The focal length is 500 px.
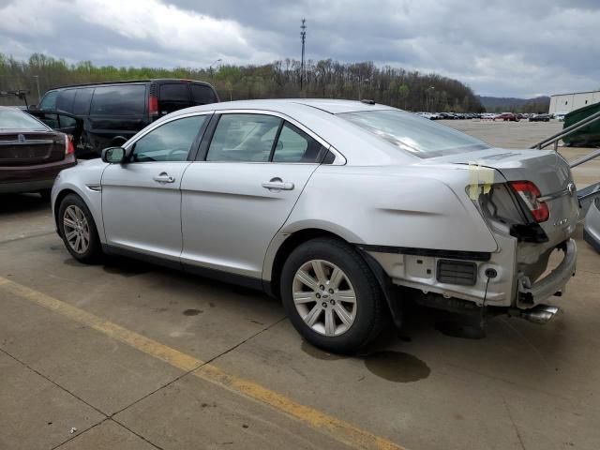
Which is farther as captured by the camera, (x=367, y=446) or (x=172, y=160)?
(x=172, y=160)

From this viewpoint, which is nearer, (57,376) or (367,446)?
(367,446)

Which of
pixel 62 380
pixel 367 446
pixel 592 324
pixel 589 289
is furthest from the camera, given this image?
pixel 589 289

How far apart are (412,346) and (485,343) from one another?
0.51m

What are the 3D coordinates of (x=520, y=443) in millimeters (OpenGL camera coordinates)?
(1058, -1049, -2393)

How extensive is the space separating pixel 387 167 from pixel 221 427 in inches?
66.2

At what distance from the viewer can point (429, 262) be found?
2.77m

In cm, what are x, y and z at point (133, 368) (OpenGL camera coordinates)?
(-102, -88, -307)

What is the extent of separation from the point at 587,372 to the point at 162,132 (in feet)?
11.9

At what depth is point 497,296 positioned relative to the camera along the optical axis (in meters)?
2.65

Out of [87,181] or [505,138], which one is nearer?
[87,181]

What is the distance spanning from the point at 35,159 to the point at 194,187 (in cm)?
497

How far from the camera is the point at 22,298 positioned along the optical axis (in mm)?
4219

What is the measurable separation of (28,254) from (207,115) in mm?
2993

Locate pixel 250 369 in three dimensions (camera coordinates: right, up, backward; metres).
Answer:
(-0.30, -0.89, -3.07)

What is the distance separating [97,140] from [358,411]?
9180 millimetres

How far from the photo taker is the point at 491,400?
274 cm

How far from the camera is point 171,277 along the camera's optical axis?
4.76 meters

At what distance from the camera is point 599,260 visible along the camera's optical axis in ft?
17.0

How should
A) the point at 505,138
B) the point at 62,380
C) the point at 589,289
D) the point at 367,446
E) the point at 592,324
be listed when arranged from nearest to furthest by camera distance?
the point at 367,446 → the point at 62,380 → the point at 592,324 → the point at 589,289 → the point at 505,138

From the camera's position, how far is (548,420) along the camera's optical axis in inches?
101

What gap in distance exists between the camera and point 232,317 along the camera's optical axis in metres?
3.85

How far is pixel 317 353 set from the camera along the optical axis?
3270 mm
